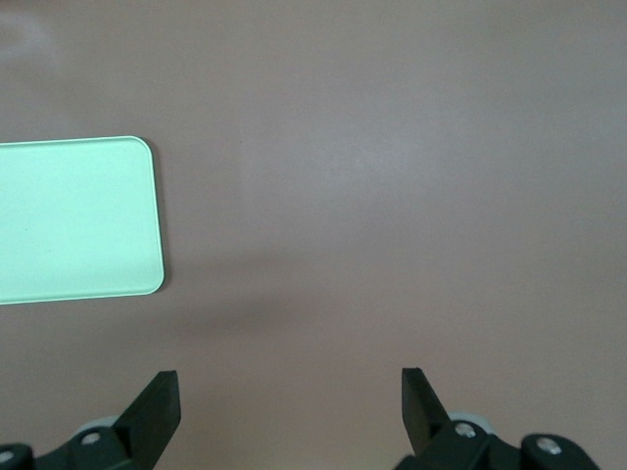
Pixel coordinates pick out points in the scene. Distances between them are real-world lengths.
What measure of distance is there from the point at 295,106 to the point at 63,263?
47.5 cm

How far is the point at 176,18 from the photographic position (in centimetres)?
61.0

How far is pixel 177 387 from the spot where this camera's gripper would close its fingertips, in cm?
4.7

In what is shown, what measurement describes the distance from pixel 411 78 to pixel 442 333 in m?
0.444

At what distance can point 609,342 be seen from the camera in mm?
687

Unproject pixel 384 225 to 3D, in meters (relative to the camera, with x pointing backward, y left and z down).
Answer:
(-0.654, -0.118, -0.019)

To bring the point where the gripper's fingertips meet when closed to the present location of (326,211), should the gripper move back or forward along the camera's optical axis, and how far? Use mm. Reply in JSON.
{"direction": "forward", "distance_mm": 484}

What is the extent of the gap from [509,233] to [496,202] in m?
0.061

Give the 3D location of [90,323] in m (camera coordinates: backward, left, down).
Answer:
(-0.655, 0.393, 0.152)

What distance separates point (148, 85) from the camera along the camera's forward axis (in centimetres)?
61.9

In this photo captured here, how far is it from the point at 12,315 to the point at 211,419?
38.9cm

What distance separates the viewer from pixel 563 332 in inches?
26.86

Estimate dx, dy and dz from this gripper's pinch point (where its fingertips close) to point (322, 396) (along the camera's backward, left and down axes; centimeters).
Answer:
(-51.7, -2.3, 22.8)

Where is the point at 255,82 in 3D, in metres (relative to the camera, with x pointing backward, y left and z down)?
(-0.624, 0.100, -0.254)

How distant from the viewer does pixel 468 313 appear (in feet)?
2.209

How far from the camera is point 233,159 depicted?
2.083ft

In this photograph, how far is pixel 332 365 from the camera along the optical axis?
2.216 feet

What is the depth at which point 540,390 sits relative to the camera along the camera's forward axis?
0.692 m

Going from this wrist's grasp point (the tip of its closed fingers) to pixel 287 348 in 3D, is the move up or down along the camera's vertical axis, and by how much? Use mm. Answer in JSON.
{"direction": "down", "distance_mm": 138}

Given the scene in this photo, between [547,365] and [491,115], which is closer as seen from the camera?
[491,115]

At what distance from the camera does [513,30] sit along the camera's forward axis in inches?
24.69

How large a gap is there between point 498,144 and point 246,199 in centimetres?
44.0

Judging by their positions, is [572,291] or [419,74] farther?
[572,291]

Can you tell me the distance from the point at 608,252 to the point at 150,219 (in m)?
0.804
